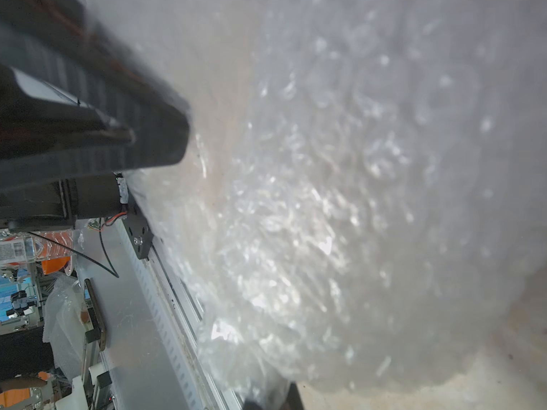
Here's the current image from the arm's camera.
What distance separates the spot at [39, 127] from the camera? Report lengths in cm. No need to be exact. 7 cm
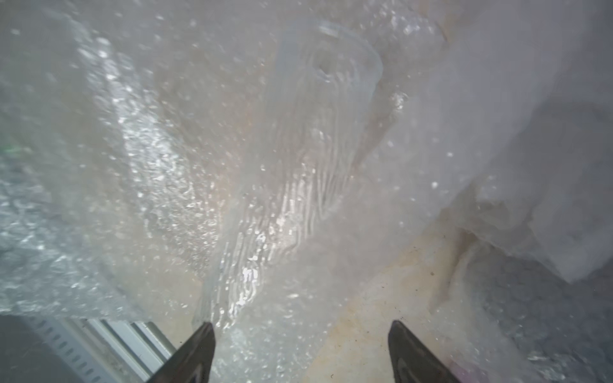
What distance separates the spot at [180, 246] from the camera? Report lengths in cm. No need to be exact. 22 cm
